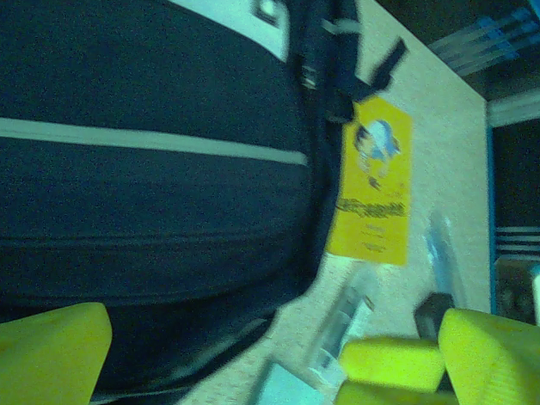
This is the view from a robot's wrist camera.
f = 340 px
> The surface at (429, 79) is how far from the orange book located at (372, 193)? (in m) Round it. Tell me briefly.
Best guess: 0.28 m.
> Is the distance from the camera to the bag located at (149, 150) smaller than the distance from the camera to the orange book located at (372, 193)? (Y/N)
Y.
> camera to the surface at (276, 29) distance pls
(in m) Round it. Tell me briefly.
Around 0.28 m.
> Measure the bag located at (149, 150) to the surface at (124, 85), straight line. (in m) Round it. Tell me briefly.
0.04 m
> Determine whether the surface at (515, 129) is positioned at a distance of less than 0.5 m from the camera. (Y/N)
N.
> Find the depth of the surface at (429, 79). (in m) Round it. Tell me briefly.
It's about 0.55 m away.
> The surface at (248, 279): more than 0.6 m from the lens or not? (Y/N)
N.
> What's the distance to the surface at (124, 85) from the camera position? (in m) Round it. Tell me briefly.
It's about 0.19 m away.
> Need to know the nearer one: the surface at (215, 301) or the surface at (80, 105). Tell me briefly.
Should be the surface at (80, 105).
